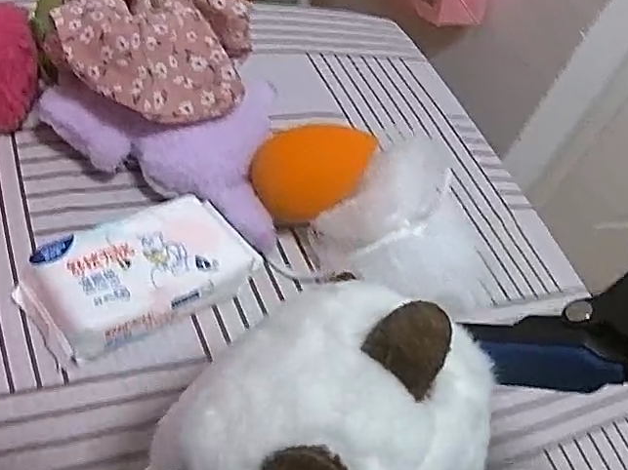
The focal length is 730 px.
If the two objects were slid sideways until they lined up along the camera's line of sight, which would block the other from view, the round white plush toy or the tissue pack? Format: JSON -> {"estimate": "the round white plush toy"}
To give the orange sponge more sideways clearance from the tissue pack, which way should the orange sponge be slid in the image, right or left? Format: JSON -> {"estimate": "right"}
Suppose a haze effect is added that grows stronger toward the bottom of the picture; which of the tissue pack or the purple plush looks hazier? Format: JSON -> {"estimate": "the tissue pack"}
If something moved straight from the lens to each object at the same pace, which trip, to the purple plush or the round white plush toy, would be slower? Format: JSON -> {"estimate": "the purple plush"}
Which side of the purple plush would I tap, right or left as seen in the image, to move it farther from the orange sponge? Format: JSON -> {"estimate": "right"}
Starting your eye at the tissue pack in the image and moving it to the round white plush toy, does your gaze move left or right? Format: JSON -> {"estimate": "right"}
